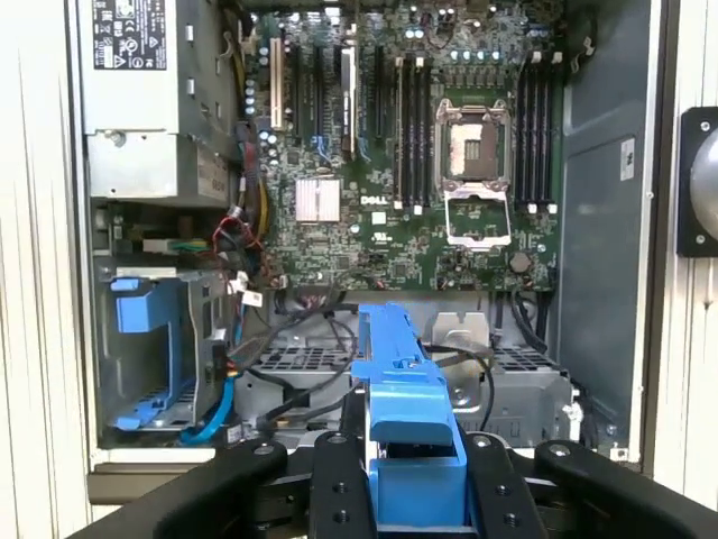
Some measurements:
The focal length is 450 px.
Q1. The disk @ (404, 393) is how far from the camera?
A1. Looking through the camera, the disk @ (404, 393) is about 11.2 centimeters away.

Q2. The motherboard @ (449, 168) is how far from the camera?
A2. Looking through the camera, the motherboard @ (449, 168) is about 45.6 centimeters away.

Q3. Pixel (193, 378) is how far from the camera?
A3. Looking through the camera, pixel (193, 378) is about 40.5 centimeters away.

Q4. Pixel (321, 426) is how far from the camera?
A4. Looking through the camera, pixel (321, 426) is about 38.9 centimeters away.

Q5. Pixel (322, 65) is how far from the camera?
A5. Looking through the camera, pixel (322, 65) is about 45.1 centimeters away.

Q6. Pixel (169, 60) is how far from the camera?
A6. Looking through the camera, pixel (169, 60) is about 30.6 centimeters away.

